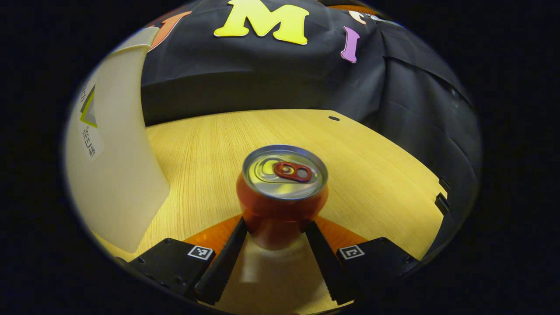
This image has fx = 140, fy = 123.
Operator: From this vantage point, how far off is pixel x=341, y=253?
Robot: ~62 mm.
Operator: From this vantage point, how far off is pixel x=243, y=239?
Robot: ~109 mm.
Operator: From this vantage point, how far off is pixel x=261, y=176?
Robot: ~78 mm.
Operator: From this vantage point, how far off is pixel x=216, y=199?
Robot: ~172 mm.
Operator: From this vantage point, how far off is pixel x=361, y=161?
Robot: ~284 mm.
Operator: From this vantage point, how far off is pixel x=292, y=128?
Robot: ~386 mm.
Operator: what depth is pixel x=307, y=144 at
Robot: ~317 mm.
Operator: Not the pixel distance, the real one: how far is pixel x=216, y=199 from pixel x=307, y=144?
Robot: ~235 mm.
